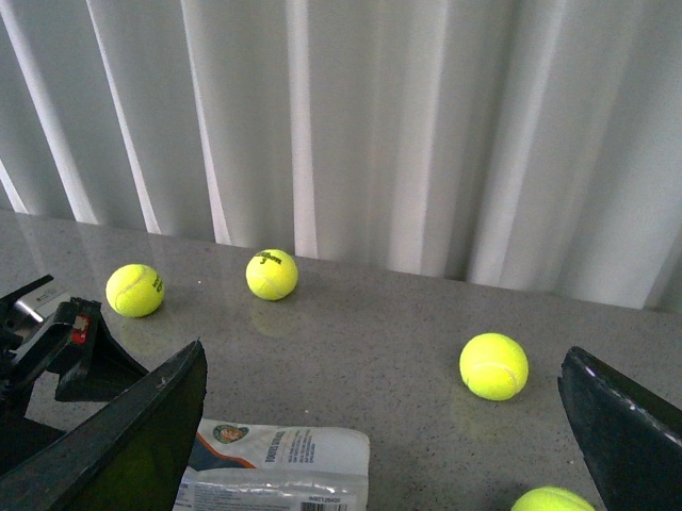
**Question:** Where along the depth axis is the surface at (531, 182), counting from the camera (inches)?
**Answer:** Approx. 21.2in.

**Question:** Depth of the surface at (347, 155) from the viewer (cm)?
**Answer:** Approx. 61.0cm.

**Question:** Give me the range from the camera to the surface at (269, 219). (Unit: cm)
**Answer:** Approx. 72.1cm.

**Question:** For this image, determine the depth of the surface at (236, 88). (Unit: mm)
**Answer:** Approx. 590mm.

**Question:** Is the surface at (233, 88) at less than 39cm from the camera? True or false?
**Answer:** False.

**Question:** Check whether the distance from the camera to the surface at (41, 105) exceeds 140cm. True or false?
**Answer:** False.

